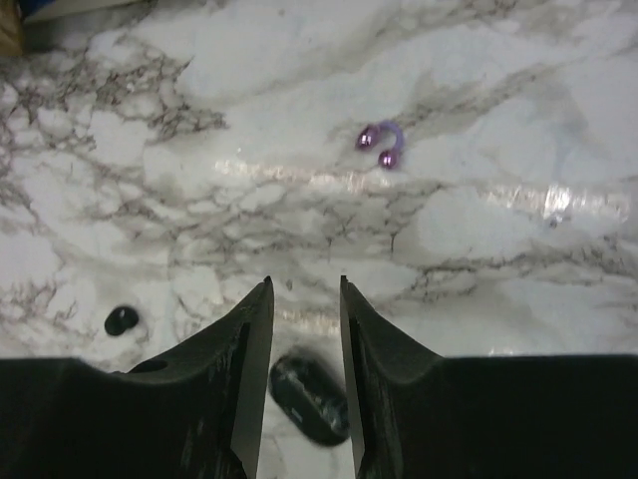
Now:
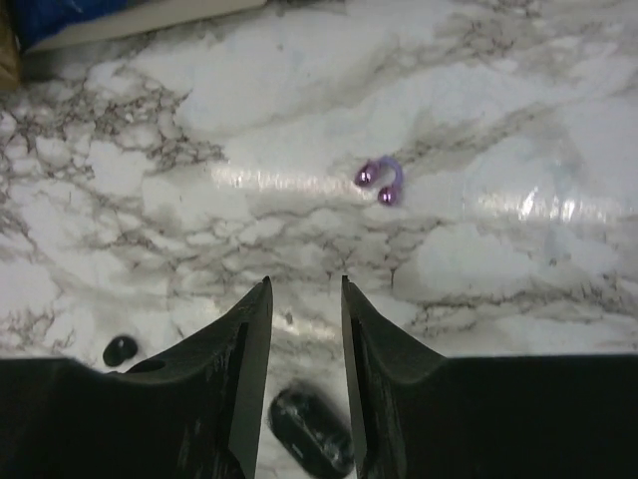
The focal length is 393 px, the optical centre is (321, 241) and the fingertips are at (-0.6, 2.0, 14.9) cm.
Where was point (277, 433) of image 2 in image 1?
[277, 398]
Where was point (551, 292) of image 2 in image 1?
[552, 255]
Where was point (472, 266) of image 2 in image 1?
[472, 230]
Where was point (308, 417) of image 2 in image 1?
[307, 382]
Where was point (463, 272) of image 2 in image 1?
[463, 236]
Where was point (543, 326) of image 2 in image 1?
[543, 289]
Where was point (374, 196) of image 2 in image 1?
[374, 160]
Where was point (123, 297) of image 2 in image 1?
[124, 268]
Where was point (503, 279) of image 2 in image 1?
[504, 242]
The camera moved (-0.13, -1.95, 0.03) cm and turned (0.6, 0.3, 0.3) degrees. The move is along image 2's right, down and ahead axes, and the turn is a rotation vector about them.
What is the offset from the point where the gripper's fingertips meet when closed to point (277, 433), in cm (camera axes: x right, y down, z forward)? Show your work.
Same point in image 1: (277, 398)
Lens distortion: small
Corrected for the turn = (277, 398) rotated by (-0.6, -0.3, -0.3) degrees = (276, 403)
Disparity in y = 403 - 433 = -30 px
Pixels from centre = 403 - 241 = 162 px
Depth = (focal length * move down - pixels from centre * move ahead) / disparity = (393 * (-1.95) - 162 * 0.03) / (-30) = (-766.35 - 4.86) / (-30) = -771.21 / (-30) = 25.7 cm
Right of the camera = (x - centre x) * depth / focal length = (277 - 321) * 25.7 / 393 = -2.9 cm
Down from the camera = (y - centre y) * depth / focal length = (433 - 241) * 25.7 / 393 = 12.6 cm
Offset = (right, down, depth) - fingertips = (-2.9, 12.6, 25.7) - (-0.6, 2.0, 14.9) = (-2.3, 10.6, 10.8) cm
Is that point where the fingertips would close? no
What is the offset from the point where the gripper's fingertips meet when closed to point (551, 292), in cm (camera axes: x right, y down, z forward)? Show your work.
Same point in image 1: (552, 255)
Lens distortion: small
Corrected for the turn = (552, 255) rotated by (-0.6, -0.3, -0.3) degrees = (549, 258)
Disparity in y = 258 - 292 = -34 px
Pixels from centre = 258 - 241 = 17 px
Depth = (focal length * move down - pixels from centre * move ahead) / disparity = (393 * (-1.95) - 17 * 0.03) / (-34) = (-766.35 - 0.51) / (-34) = -766.86 / (-34) = 22.6 cm
Right of the camera ~ 13.4 cm
Down from the camera ~ 3.0 cm
Offset = (right, down, depth) - fingertips = (13.4, 3.0, 22.6) - (-0.6, 2.0, 14.9) = (14.0, 1.0, 7.7) cm
Is that point where the fingertips would close? no
